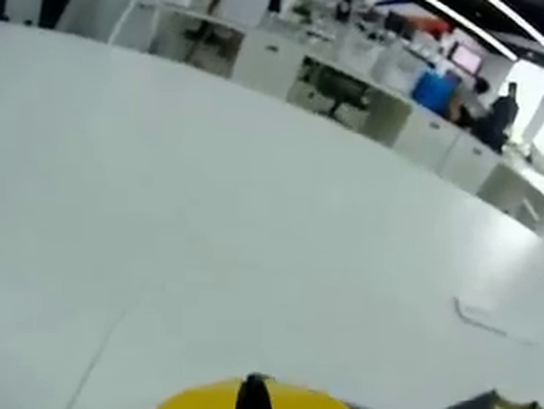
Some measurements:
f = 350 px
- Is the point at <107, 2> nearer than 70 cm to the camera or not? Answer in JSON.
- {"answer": false}
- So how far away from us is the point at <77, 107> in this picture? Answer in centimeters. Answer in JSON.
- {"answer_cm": 54.9}
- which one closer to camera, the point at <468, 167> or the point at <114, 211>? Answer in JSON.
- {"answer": "point at <114, 211>"}
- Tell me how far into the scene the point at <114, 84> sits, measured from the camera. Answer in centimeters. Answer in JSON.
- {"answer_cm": 68.0}
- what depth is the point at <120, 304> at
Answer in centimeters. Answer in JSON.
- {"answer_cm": 29.5}
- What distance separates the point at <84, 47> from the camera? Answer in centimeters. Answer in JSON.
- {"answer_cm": 83.5}
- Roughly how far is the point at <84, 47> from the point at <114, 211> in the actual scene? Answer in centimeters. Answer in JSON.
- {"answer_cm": 72.7}
